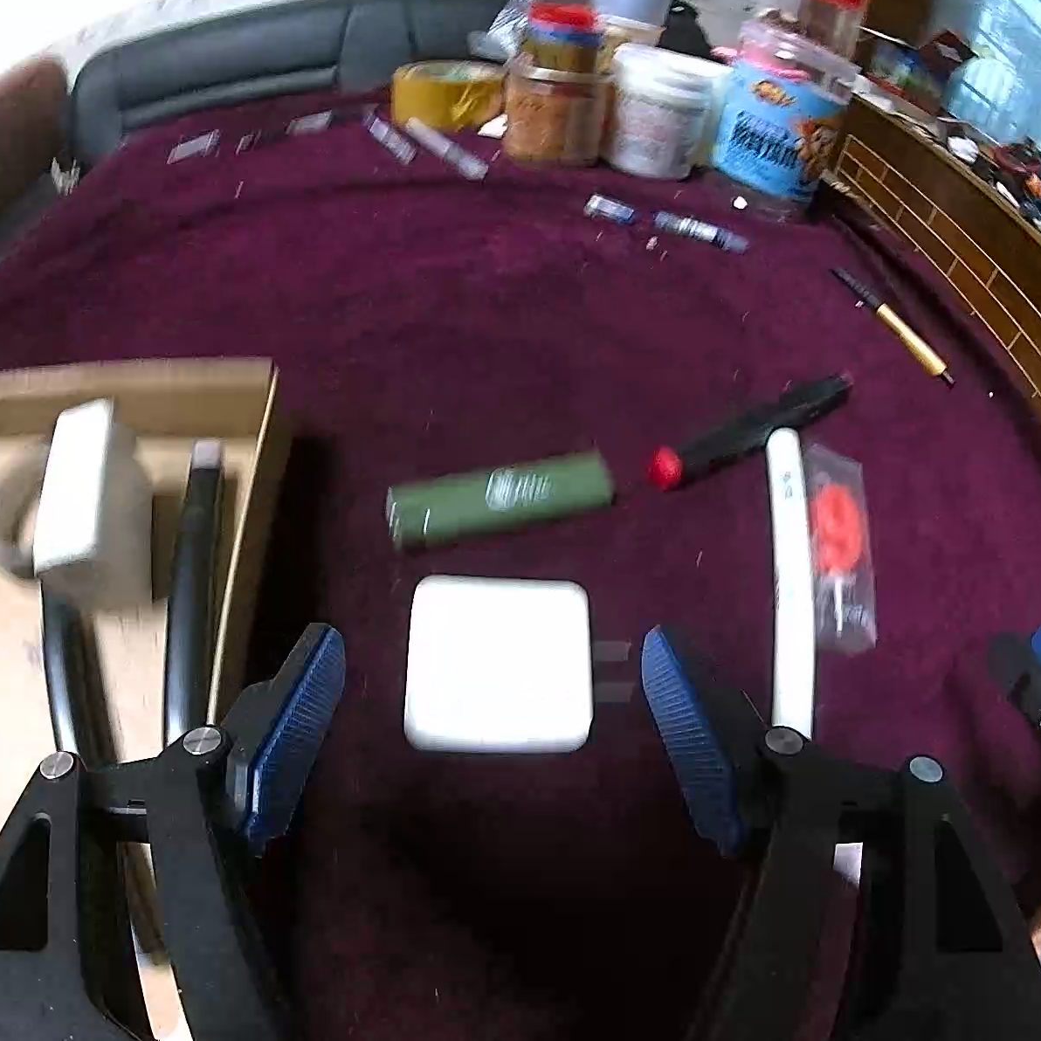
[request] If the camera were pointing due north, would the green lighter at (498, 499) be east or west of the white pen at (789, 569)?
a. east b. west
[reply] b
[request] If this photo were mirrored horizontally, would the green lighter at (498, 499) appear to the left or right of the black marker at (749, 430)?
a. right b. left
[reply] a
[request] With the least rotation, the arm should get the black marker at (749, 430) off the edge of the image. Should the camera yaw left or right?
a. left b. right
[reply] a
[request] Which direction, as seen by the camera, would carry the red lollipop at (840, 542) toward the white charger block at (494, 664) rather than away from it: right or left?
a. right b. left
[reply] b
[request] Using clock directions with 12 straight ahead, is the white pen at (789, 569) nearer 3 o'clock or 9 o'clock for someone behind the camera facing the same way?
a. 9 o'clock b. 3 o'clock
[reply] b
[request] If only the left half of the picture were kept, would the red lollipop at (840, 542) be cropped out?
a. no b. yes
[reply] b
